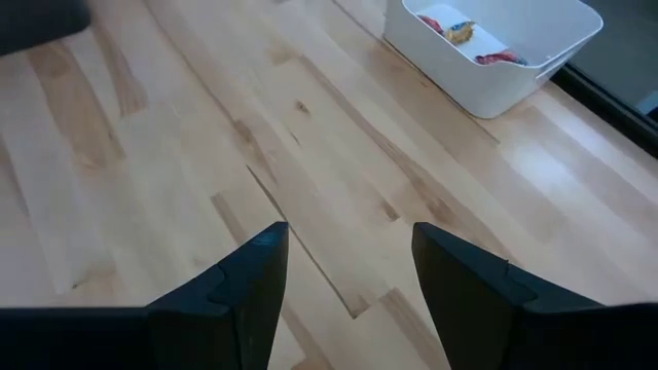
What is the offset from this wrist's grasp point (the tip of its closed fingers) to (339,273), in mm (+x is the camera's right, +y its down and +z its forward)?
(-1, 52, 161)

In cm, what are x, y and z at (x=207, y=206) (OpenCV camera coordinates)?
(-10.6, 1.7, 29.2)

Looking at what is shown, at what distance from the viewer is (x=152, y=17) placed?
0.408 meters

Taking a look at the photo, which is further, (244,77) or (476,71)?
(244,77)

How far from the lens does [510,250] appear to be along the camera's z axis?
0.288 m

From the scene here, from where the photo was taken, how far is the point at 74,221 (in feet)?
0.913

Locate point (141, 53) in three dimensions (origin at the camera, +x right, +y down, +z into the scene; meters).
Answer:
(-0.213, -0.152, 0.377)

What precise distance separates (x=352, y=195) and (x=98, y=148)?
0.245 metres

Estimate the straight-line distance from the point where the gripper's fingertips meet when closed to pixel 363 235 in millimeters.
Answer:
181

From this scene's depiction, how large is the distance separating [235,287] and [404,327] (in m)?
0.223

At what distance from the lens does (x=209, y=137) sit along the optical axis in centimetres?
32.7

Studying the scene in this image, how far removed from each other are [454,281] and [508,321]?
1.9 cm

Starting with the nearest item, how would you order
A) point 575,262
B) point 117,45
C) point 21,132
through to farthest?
point 575,262
point 21,132
point 117,45

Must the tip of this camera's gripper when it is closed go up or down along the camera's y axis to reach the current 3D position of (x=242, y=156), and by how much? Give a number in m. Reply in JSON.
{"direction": "up", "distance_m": 0.047}

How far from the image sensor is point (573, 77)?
37.7 centimetres

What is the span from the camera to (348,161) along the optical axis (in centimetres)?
32.3

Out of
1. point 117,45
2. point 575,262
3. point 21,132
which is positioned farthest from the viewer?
point 117,45

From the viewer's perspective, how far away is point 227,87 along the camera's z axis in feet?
1.179

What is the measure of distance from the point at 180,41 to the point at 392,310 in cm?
37.4

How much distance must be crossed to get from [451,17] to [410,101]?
16.3 cm

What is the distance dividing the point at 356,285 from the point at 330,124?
0.163 meters

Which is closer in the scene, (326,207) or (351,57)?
(326,207)

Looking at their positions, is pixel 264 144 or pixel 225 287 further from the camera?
pixel 264 144

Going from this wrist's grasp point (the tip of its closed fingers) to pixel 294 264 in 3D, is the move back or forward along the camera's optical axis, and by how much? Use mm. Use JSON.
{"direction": "forward", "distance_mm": 163}

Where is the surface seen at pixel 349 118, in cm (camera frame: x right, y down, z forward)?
(2.2, -7.1, 34.9)

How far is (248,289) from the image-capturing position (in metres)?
0.064

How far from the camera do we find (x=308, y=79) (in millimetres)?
372
